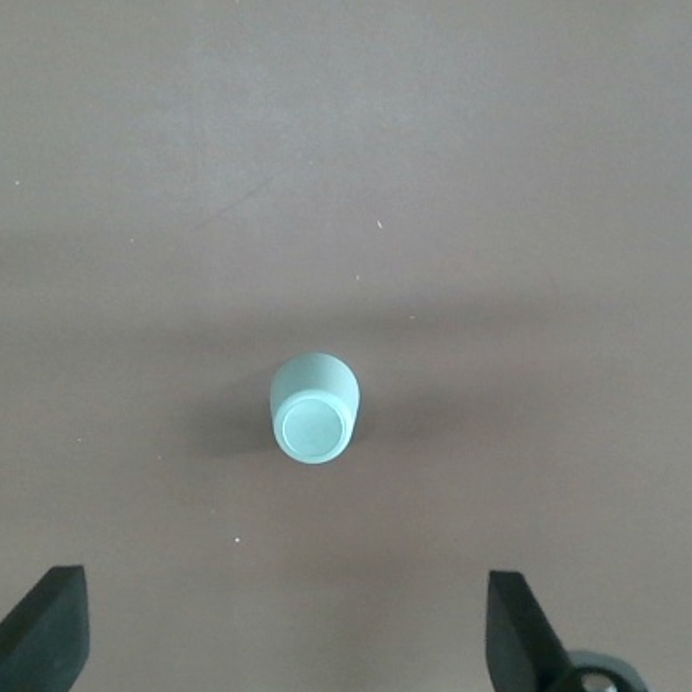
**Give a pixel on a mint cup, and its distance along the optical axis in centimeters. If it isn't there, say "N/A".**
[315, 408], 48.6 cm

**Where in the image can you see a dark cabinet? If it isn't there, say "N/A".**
N/A

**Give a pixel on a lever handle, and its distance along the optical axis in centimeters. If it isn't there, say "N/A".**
N/A

